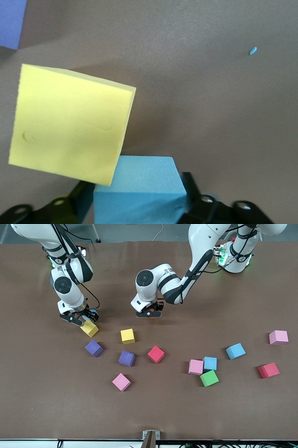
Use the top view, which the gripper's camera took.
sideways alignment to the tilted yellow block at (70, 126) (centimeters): left by 3.5
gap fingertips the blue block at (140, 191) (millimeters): 47
